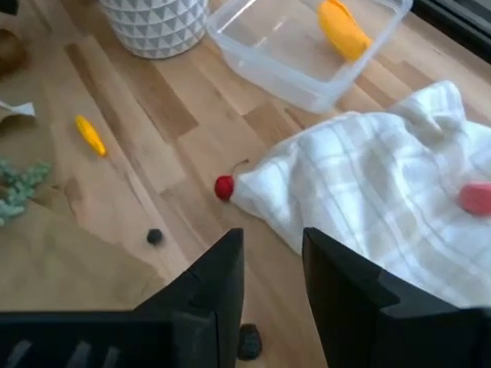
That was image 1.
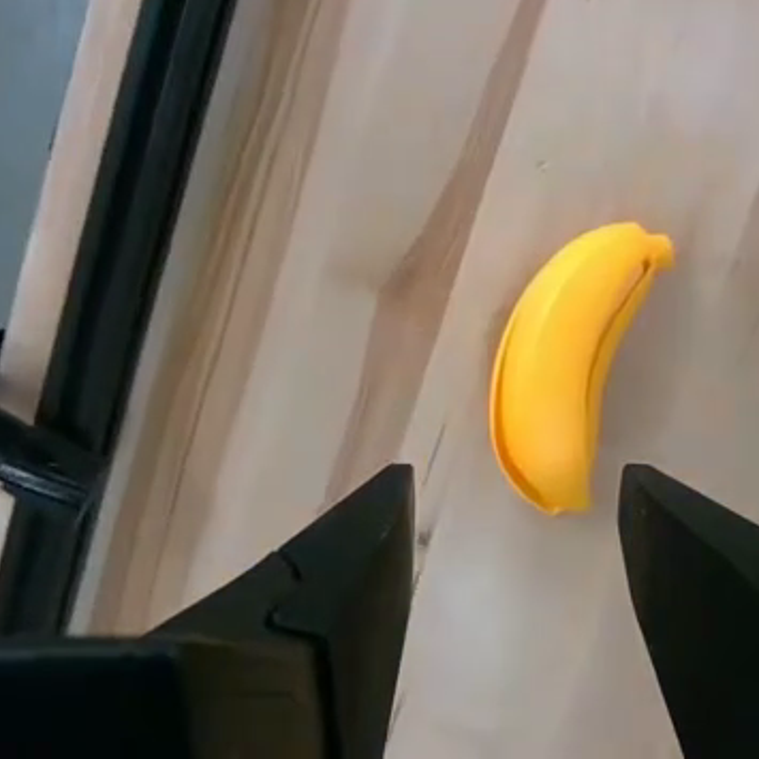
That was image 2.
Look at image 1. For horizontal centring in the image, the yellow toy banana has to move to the left.
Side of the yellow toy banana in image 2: right.
